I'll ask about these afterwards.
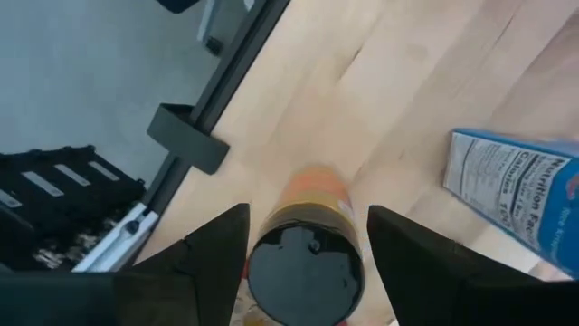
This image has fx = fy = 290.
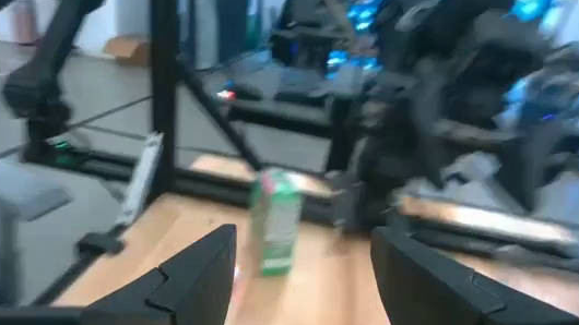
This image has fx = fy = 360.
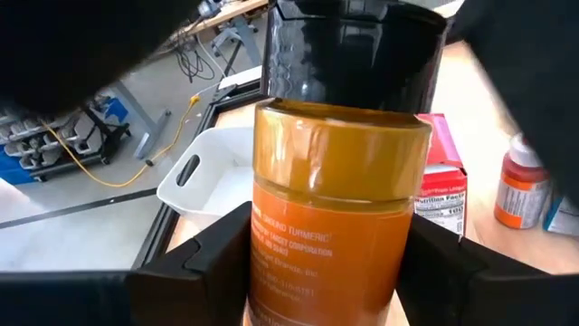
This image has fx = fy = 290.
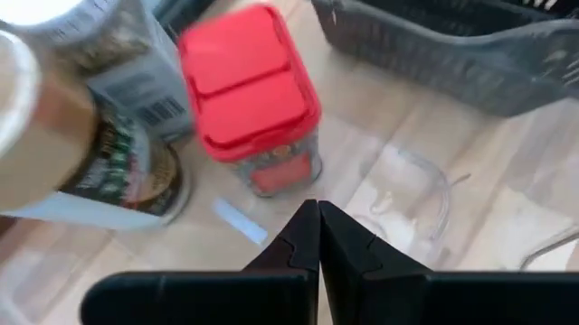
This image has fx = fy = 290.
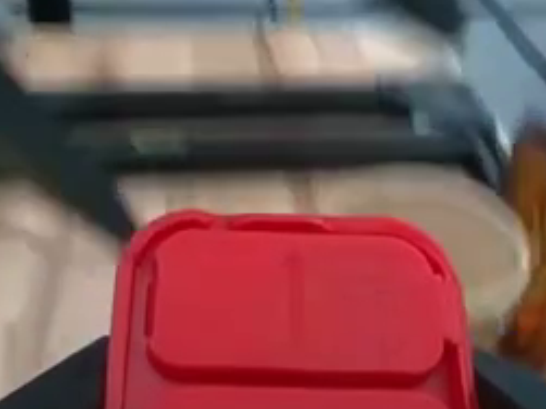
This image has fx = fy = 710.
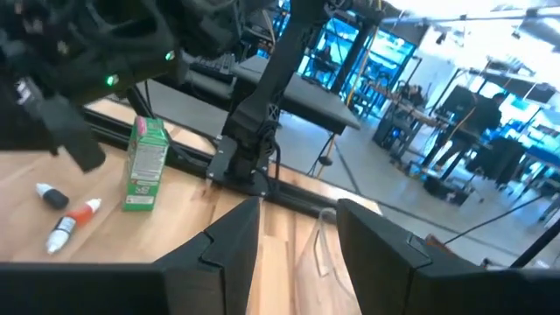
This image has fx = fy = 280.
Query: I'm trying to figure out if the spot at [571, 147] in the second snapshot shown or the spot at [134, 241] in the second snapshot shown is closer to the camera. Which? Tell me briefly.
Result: Closer: the spot at [571, 147] in the second snapshot shown
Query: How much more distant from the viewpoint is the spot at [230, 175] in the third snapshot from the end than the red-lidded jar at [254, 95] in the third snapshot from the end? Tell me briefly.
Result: By about 0.084 metres.
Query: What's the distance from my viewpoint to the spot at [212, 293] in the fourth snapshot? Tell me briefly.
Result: I'd estimate 0.034 metres.
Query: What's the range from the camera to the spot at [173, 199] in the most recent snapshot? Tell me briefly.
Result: Its depth is about 0.477 metres.
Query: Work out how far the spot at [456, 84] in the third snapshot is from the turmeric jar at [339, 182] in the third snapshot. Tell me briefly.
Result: 0.478 metres or so.
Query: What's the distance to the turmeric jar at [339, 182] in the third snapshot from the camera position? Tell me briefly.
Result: It's roughly 0.064 metres from the lens.
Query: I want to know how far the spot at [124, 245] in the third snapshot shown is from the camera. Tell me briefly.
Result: About 1.793 metres.
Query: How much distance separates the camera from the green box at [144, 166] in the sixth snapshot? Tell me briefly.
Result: 0.384 metres.
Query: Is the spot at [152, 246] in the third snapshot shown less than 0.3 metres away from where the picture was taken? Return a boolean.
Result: false
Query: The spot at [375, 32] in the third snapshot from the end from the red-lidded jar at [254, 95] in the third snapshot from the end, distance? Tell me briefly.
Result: Somewhere around 0.099 metres.
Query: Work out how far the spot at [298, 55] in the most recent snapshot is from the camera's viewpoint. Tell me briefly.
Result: Roughly 0.479 metres.
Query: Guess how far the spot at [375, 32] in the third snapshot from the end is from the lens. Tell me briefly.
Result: Close to 0.167 metres.
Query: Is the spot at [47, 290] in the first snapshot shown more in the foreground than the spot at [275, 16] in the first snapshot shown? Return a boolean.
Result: true
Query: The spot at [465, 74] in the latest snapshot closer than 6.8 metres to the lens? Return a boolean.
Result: true
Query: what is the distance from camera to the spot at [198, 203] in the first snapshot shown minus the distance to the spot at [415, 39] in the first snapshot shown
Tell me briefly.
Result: The spot at [198, 203] in the first snapshot shown sits 0.042 metres further back.
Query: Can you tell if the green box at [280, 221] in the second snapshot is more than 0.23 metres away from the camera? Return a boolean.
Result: true
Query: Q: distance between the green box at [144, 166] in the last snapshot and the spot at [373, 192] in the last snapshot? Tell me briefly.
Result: The distance is about 3.091 metres.
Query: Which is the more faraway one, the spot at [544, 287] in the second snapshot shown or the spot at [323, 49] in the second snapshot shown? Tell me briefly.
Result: I think the spot at [323, 49] in the second snapshot shown.
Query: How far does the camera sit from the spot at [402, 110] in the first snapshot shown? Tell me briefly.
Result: Roughly 0.196 metres.
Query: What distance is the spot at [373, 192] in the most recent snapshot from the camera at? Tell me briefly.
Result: The camera is 3.187 metres from the spot at [373, 192] in the most recent snapshot.
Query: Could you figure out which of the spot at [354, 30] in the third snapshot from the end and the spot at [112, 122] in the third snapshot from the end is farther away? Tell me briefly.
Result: The more distant is the spot at [354, 30] in the third snapshot from the end.
